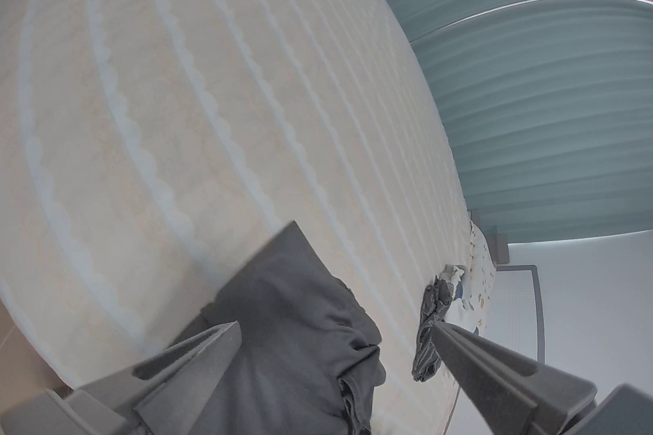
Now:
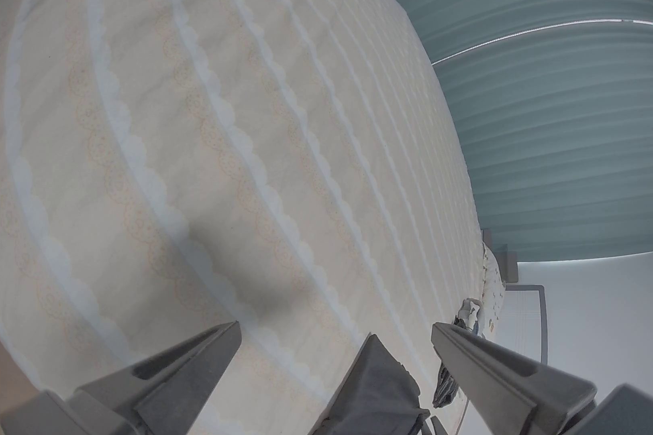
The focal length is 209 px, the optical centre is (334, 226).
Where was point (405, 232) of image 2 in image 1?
[354, 138]
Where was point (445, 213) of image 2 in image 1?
[416, 156]
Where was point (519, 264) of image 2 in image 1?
[510, 245]
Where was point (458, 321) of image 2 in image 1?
[440, 283]
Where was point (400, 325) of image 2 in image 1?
[348, 239]
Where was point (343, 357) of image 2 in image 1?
[249, 231]
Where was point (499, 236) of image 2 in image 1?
[488, 218]
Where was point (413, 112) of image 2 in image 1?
[377, 53]
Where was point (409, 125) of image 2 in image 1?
[368, 57]
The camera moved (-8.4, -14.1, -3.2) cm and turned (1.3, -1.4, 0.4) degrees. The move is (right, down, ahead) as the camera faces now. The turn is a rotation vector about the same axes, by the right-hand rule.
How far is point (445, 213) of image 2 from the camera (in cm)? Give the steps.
Match in image 1: (416, 156)
Lens distortion: too large to triangulate
Depth ≈ 55.1 cm
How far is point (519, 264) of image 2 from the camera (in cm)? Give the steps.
Match in image 1: (510, 245)
Lens distortion: too large to triangulate
Depth ≈ 139.6 cm
